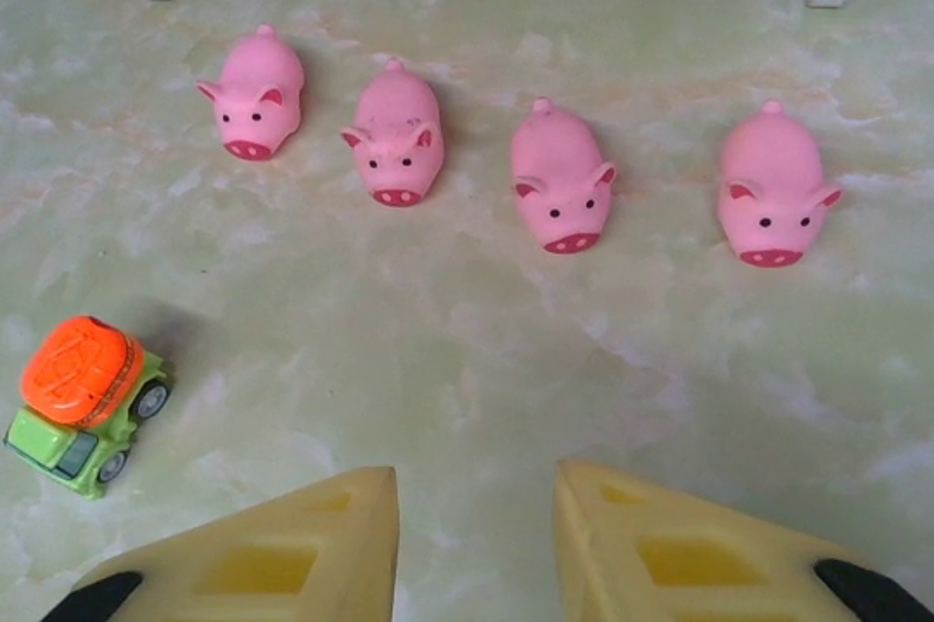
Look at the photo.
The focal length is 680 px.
Planning a pinch grasp on the orange-topped truck: how wide is it? Looks like 38 mm.
Is the pig at (775, 196) more than 18 mm wide, edge to edge? Yep.
what depth is the orange-topped truck at Looks like 189 mm.
